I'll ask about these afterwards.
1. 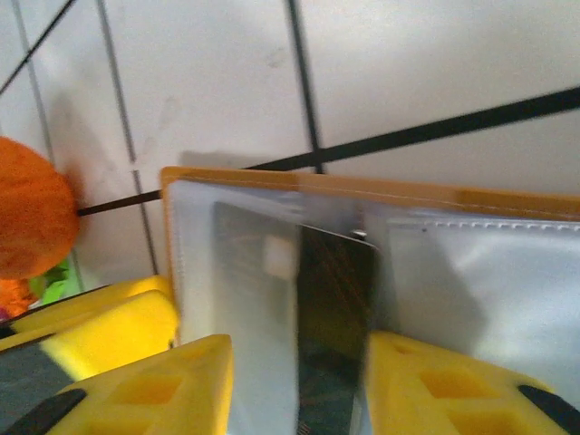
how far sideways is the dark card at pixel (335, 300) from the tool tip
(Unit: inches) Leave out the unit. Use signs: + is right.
0.4
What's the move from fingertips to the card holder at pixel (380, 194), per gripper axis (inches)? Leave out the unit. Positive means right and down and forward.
0.8, -1.6, 0.4
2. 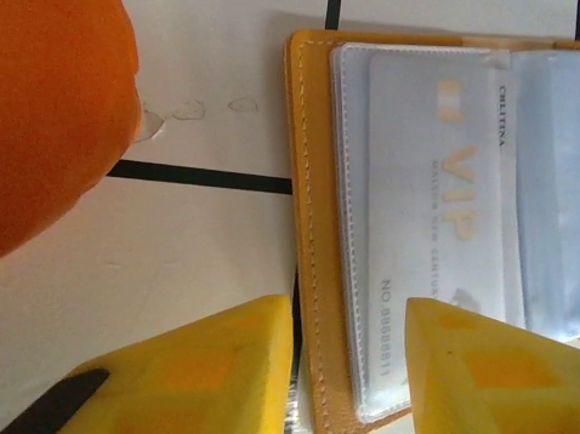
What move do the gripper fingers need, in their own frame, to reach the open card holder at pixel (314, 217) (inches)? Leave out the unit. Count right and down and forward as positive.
-0.3, -0.1, 1.2
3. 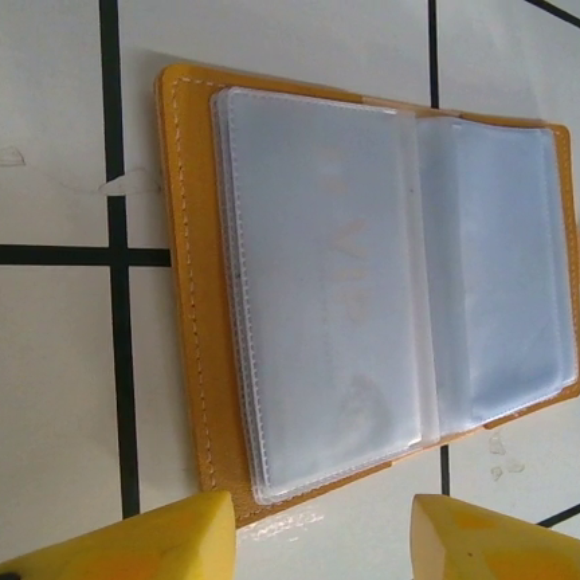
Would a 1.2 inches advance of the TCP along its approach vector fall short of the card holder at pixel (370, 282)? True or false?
true
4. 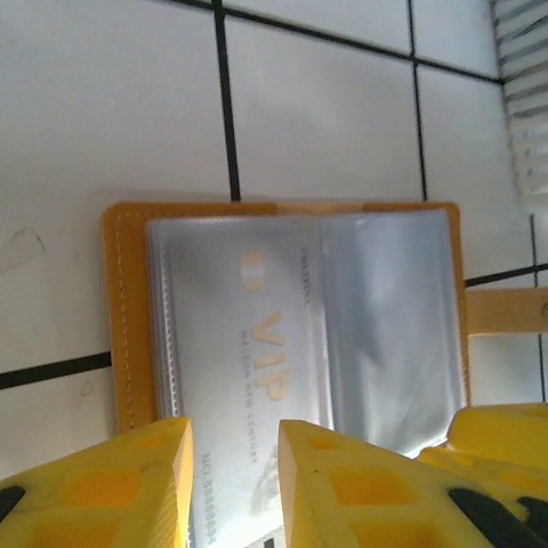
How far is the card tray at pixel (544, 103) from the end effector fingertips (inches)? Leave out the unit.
8.9
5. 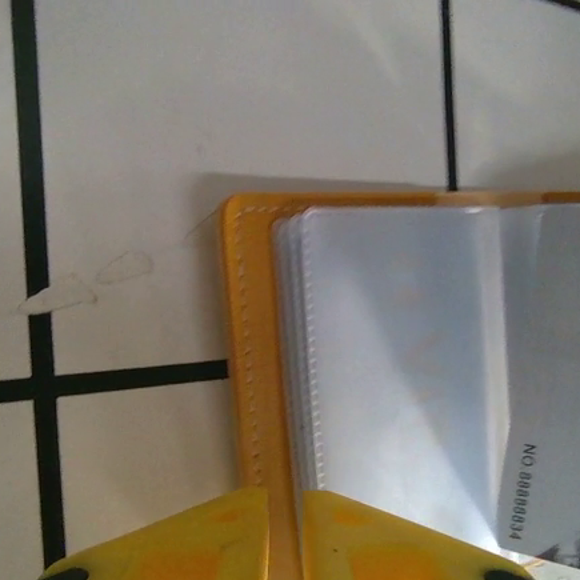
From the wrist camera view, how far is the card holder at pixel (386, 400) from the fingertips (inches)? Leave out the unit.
1.4
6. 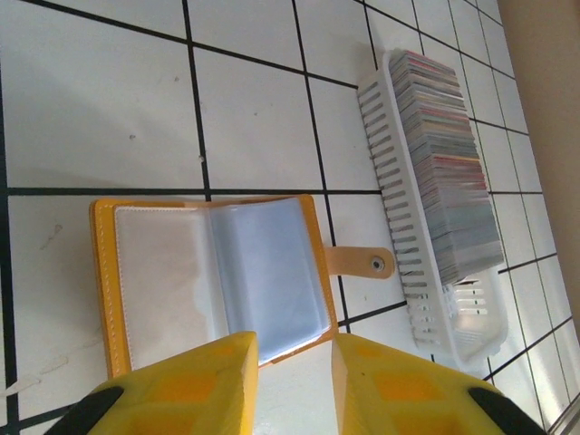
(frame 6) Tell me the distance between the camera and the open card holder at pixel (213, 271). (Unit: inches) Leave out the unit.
8.3
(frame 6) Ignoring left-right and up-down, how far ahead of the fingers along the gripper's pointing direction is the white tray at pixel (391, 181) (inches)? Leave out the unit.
8.7
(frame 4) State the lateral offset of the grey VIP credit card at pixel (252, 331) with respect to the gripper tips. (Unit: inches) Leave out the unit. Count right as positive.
0.2
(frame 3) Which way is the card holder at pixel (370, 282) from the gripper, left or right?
right
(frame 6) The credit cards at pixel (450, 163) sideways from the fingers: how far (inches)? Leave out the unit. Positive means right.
5.1
